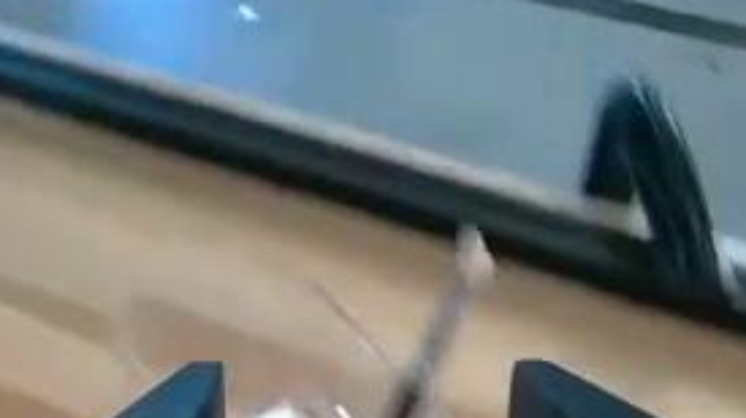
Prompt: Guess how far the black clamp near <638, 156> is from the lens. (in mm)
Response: 327

